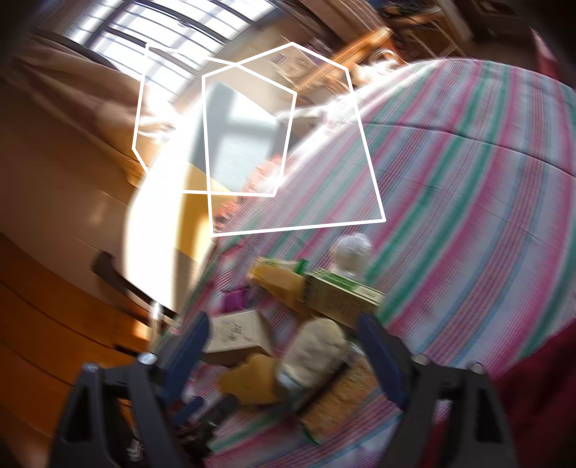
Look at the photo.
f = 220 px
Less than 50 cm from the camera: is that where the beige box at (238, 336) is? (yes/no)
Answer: Yes.
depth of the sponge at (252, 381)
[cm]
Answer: Approximately 20.4 cm.
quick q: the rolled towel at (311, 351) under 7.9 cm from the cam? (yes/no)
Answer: No.
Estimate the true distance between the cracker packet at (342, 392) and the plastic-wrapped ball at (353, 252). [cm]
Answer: approx 13.1 cm
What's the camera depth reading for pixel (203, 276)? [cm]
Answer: It's roughly 46.8 cm from the lens.
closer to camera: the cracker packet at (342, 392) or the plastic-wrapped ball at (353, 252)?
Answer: The cracker packet, by the look of it.
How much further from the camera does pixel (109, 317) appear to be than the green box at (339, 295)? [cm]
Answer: 101.0 cm behind.
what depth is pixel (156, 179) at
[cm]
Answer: That's 86.1 cm.
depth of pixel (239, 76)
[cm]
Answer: Maybe 92.1 cm.
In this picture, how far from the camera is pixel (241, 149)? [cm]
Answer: Looks like 85.7 cm.
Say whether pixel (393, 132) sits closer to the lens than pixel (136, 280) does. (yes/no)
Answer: Yes.
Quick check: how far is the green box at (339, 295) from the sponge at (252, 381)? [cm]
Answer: Roughly 13.0 cm.
